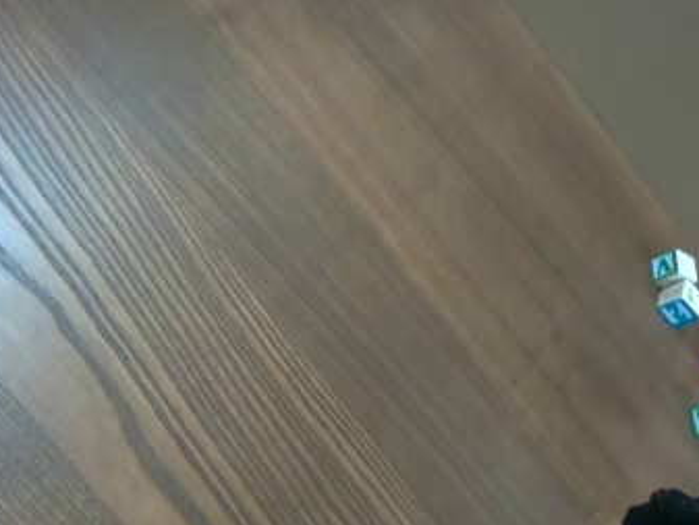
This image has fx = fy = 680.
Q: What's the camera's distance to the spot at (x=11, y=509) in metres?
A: roughly 0.314 m
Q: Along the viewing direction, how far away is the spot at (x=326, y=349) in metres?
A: roughly 0.450 m
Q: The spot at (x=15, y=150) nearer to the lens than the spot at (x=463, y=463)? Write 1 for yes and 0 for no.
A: 1
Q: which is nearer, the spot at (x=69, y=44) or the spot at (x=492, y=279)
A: the spot at (x=69, y=44)
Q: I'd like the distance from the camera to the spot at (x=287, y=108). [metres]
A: roughly 0.518 m
